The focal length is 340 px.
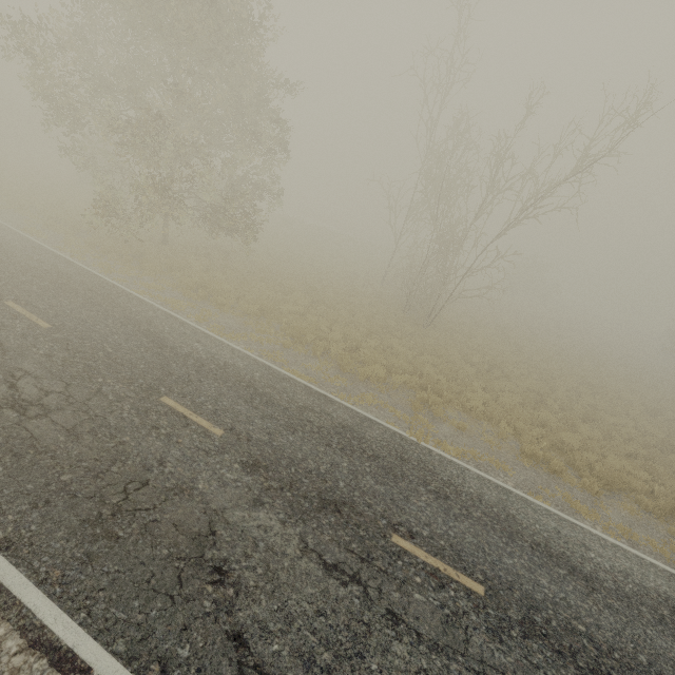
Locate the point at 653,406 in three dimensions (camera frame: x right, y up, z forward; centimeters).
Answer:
(1898, -415, 2028)

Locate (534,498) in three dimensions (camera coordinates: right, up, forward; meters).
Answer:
(5.30, -4.34, 9.10)

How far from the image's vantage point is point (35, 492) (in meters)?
5.26

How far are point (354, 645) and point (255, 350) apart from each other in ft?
28.5

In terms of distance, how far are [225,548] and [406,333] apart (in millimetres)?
14610

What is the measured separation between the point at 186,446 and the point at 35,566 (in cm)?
268

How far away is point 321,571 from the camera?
5.45 metres

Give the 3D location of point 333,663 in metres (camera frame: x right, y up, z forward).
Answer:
(-0.05, -4.31, 4.46)

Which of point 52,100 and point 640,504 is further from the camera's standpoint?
point 52,100

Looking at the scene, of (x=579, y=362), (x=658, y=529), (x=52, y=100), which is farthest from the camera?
(x=579, y=362)

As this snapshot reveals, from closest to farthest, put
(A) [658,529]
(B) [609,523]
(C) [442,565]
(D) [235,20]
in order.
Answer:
(C) [442,565] → (B) [609,523] → (A) [658,529] → (D) [235,20]

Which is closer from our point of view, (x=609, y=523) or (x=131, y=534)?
(x=131, y=534)

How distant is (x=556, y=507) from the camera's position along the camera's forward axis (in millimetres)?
9133

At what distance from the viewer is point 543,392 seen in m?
16.4

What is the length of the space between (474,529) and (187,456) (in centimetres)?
617

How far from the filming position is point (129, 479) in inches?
231

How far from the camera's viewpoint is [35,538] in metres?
4.73

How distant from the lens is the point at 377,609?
17.1 feet

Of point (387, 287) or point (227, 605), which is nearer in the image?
point (227, 605)
